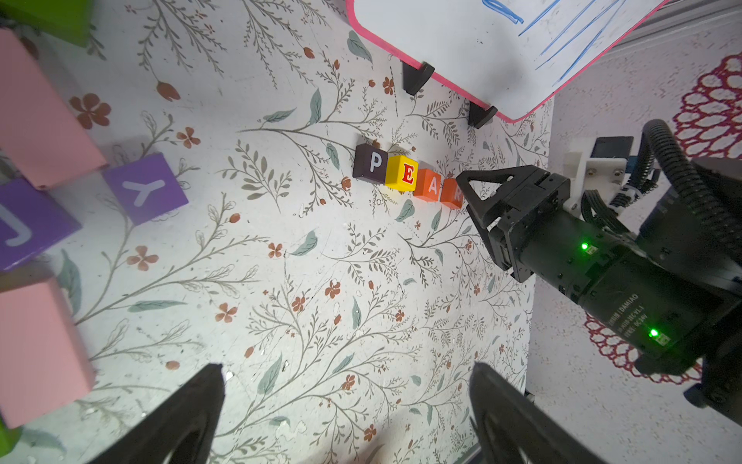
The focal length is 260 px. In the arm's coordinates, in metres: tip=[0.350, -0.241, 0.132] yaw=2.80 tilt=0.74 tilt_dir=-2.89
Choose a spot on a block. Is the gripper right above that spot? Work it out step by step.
Block: pixel (431, 188)
Spot straight below the gripper: (249, 289)
Gap right in the image ≈ 0.202 m
Gap up in the image ≈ 0.078 m
Image right, in the arm's axes = (cos(yaw), sin(yaw)) = (cos(2.80), sin(2.80)) = (-0.942, 0.335)
Image up, in the arm's axes = (-sin(yaw), cos(yaw)) = (-0.335, -0.942)
Move = gap right * image right + gap up * image up = 0.202 * (-0.942, 0.335) + 0.078 * (-0.335, -0.942) = (-0.216, -0.006) m
Target = tip + move = (0.350, -0.241) + (-0.216, -0.006) = (0.134, -0.247) m
Distance to move = sqrt((-0.216)^2 + (-0.006)^2) = 0.216 m
Lined up (within 0.02 m)? 0.216 >= 0.02, so no
